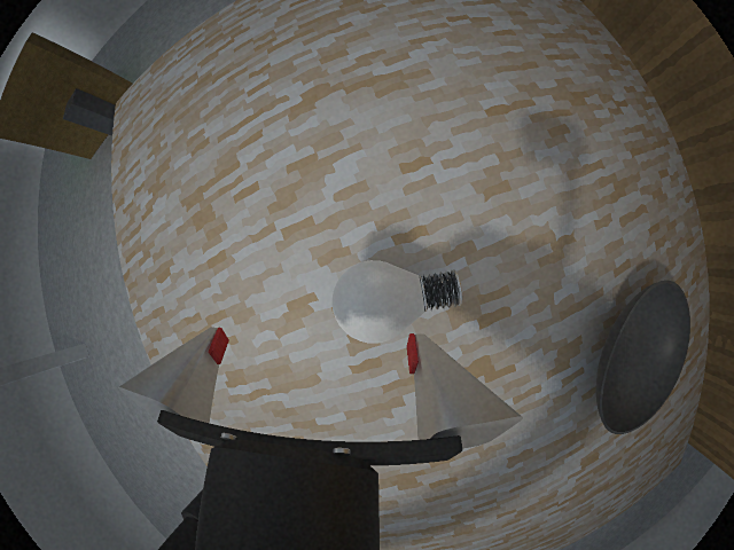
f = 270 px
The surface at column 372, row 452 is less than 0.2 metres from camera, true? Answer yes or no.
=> Yes
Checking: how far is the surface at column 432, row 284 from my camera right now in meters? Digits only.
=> 0.170
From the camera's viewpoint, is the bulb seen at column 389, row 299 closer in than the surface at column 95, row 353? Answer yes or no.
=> Yes
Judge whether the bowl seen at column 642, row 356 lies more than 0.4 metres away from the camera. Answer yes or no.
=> No
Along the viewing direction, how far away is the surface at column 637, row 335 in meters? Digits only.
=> 0.172
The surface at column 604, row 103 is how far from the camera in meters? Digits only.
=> 0.164
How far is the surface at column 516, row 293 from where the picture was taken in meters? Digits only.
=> 0.196
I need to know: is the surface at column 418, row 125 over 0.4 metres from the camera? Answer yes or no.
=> No
